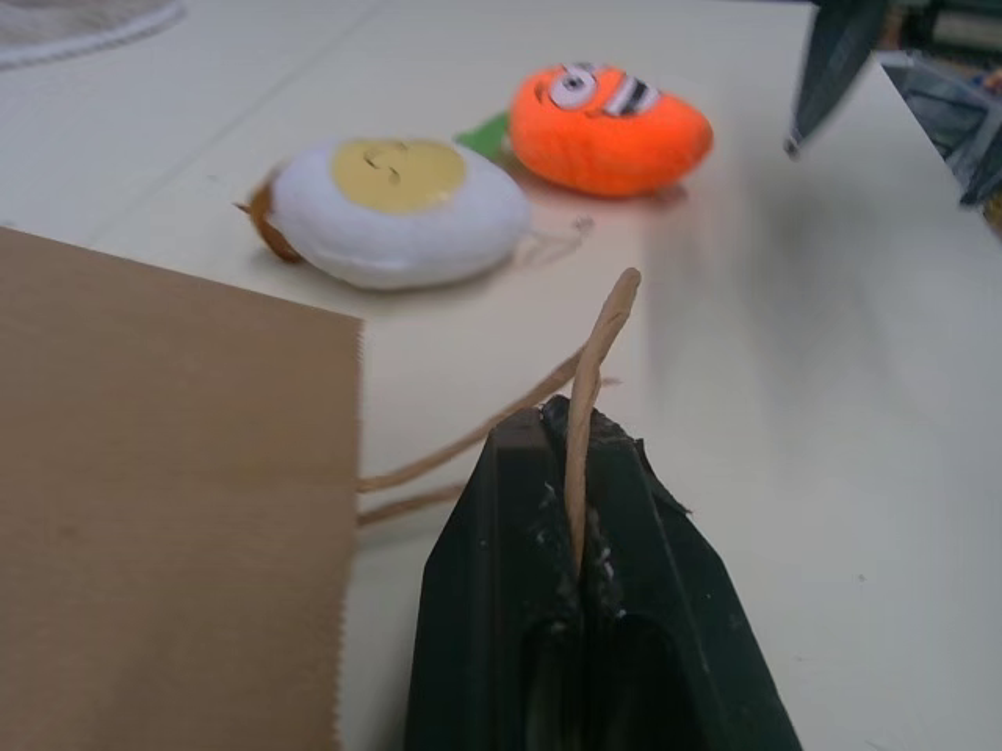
width of the white plush toy	2.1 inches
the white plush toy depth value	8.0 inches
real length of the white plush toy	4.0 inches
